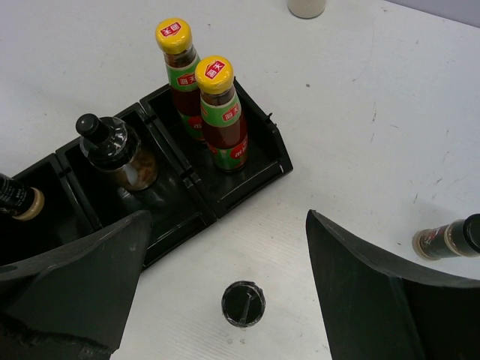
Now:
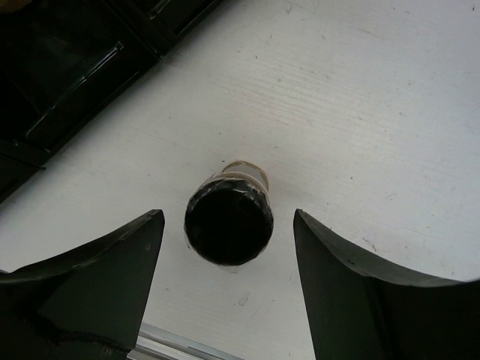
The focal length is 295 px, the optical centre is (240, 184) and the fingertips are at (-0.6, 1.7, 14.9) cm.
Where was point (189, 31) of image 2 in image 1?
[233, 209]
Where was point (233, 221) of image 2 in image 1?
[246, 301]
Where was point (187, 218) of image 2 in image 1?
[224, 298]
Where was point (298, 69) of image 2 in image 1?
[283, 233]
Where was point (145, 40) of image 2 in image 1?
[212, 211]
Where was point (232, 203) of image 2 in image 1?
[246, 292]
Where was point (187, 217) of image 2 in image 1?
[224, 298]
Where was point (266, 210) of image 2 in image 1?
[262, 297]
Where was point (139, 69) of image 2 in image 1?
[205, 224]
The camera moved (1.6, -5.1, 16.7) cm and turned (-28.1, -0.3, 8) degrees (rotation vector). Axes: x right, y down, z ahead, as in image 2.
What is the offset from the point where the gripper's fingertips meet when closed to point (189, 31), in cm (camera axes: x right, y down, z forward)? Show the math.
In image 1: (233, 209)
Lens distortion: small
With the camera's turn undone = (233, 209) rotated by (28.1, 0.3, -8) degrees = (227, 58)
Disparity in x = 227 - 189 = 38 px
Pixels from centre = 227 - 240 = -13 px
Depth = (focal length · move right - pixels from centre · move ahead) / disparity = (295 · 1.6 - (-13) · 16.7) / 38 = (472 - (-217.1)) / 38 = 689.1 / 38 = 18.1 cm
Right of the camera = (x - centre x) · depth / focal length = (189 - 240) · 18.1 / 295 = -3.1 cm
Down from the camera = (y - centre y) · depth / focal length = (31 - 184) · 18.1 / 295 = -9.4 cm
From the fingertips = (right, down, depth) - fingertips = (-3.1, -9.4, 18.1) - (-0.6, 1.7, 14.9) = (-2.5, -11.1, 3.2) cm
Between the fingers? no
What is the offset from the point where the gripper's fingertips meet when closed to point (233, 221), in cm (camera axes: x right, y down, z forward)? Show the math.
In image 1: (246, 301)
Lens distortion: small
With the camera's turn undone = (246, 301) rotated by (28.1, 0.3, -8) degrees = (252, 149)
Disparity in y = 149 - 221 = -72 px
Pixels from centre = 149 - 184 = -35 px
Depth = (focal length · move down - pixels from centre · move ahead) / disparity = (295 · (-5.1) - (-35) · 16.7) / (-72) = (-1504.5 - (-584.5)) / (-72) = -920 / (-72) = 12.8 cm
Right of the camera = (x - centre x) · depth / focal length = (233 - 240) · 12.8 / 295 = -0.3 cm
Down from the camera = (y - centre y) · depth / focal length = (221 - 184) · 12.8 / 295 = 1.6 cm
From the fingertips = (right, down, depth) - fingertips = (-0.3, 1.6, 12.8) - (-0.6, 1.7, 14.9) = (0.3, -0.1, -2.1) cm
Between the fingers? maybe
